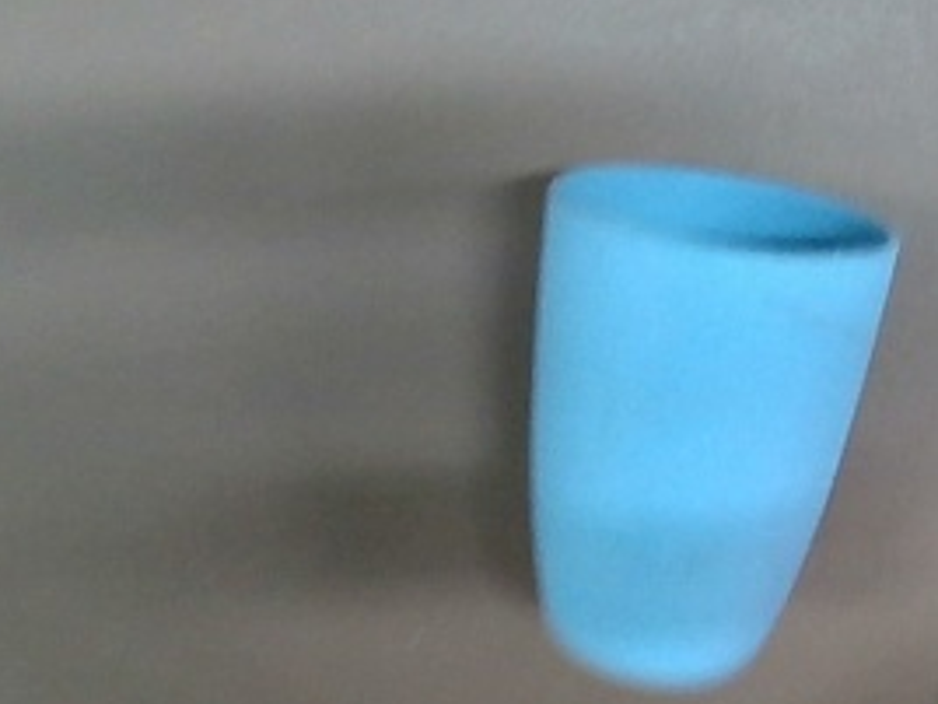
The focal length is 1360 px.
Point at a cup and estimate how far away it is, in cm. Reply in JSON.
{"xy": [708, 302], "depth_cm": 27.7}
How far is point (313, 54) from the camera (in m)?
0.320
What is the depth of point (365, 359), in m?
0.338
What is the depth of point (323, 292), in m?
0.334
